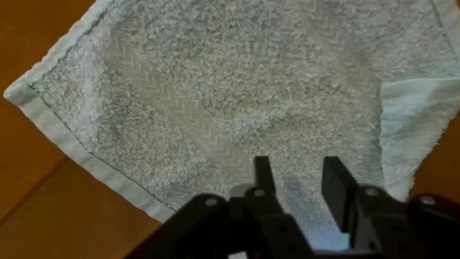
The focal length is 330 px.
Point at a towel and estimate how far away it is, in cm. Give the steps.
Position in the image: (219, 107)
Endpoints: (23, 111), (457, 111)
Size in the image = 457 - 23 = 434 px
Real size ~ 26.5 cm
Distance from the camera = focal length * real size / size in the image = 330 * 26.5 / 434 = 20.1 cm
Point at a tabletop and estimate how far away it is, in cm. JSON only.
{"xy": [0, 188], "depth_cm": 21.0}
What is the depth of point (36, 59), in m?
0.178
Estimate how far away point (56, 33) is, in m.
0.174
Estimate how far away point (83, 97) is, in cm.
18.6
